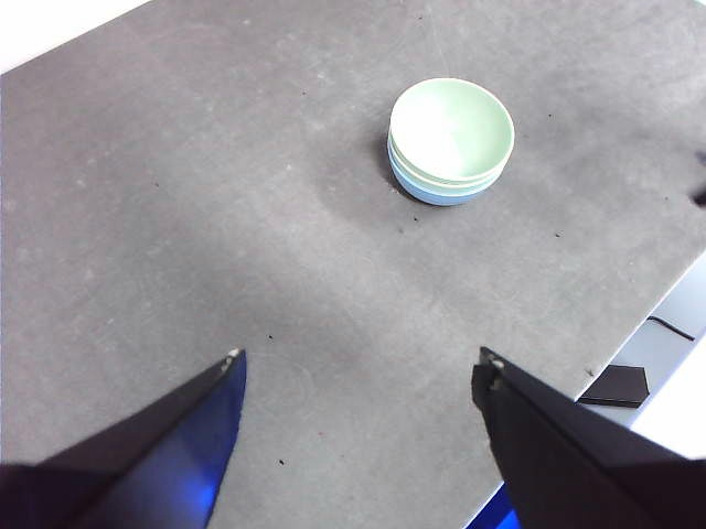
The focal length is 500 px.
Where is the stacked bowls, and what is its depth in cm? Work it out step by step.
Location: (451, 141)
Edges: (387, 142), (514, 142)
Size in pixels = 514 - 387 = 127 px
Real size: about 14.6 cm
Depth = focal length * real size / size in pixels = 500 * 14.6 / 127 = 57.5 cm
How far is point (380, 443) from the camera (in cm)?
48.4
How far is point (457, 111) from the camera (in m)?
0.63
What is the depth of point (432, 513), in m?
0.46
